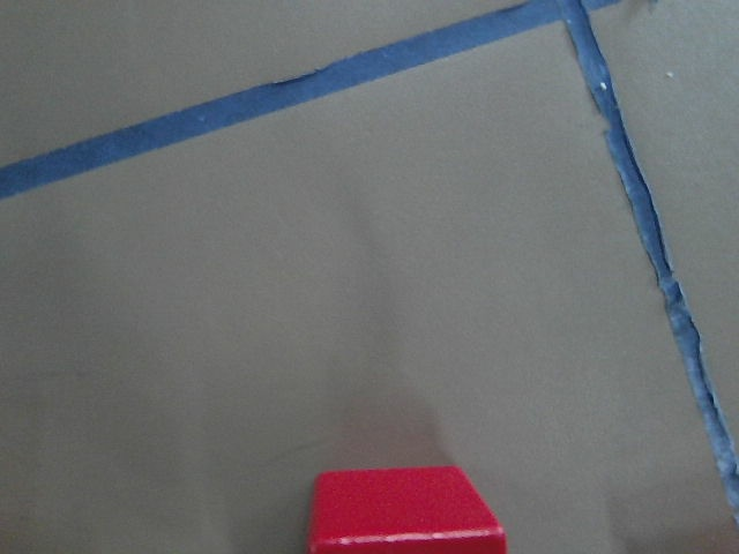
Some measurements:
depth of the point at (51, 529) ... 17.4 cm.
depth of the point at (330, 275) ... 18.3 cm.
depth of the point at (23, 518) ... 17.4 cm.
depth of the point at (109, 28) ... 18.0 cm.
